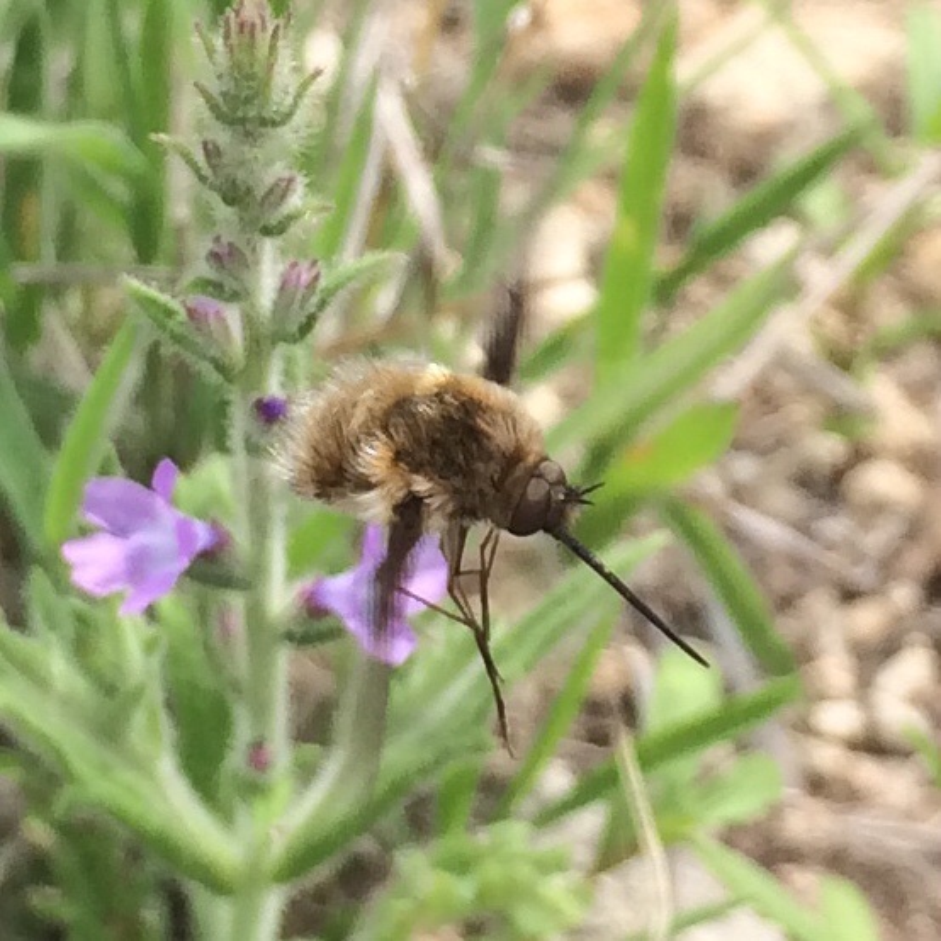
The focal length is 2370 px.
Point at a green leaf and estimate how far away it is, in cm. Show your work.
Location: (452, 705)
Edge pixels: (276, 875), (656, 539)
Size in the image = sqrt((656 - 276)**2 + (875 - 539)**2) = 507 px
Physical size ~ 2.0 cm
Depth = focal length * physical size / size in the image = 2370 * 2.0 / 507 = 9.3 cm
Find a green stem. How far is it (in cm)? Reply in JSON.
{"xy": [340, 768], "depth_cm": 9.2}
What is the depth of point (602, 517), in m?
0.107
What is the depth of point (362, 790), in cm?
9.2
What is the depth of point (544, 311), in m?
0.141
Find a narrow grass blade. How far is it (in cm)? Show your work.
Location: (636, 216)
Edge pixels: (605, 383), (673, 16)
Size in the image = sqrt((673 - 605)**2 + (383 - 16)**2) = 373 px
Physical size ~ 1.8 cm
Depth = focal length * physical size / size in the image = 2370 * 1.8 / 373 = 11.4 cm
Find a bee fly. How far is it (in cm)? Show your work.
Location: (442, 473)
Edge pixels: (326, 381), (704, 663)
Size in the image = sqrt((704 - 326)**2 + (663 - 381)**2) = 472 px
Physical size ~ 1.6 cm
Depth = focal length * physical size / size in the image = 2370 * 1.6 / 472 = 8.0 cm
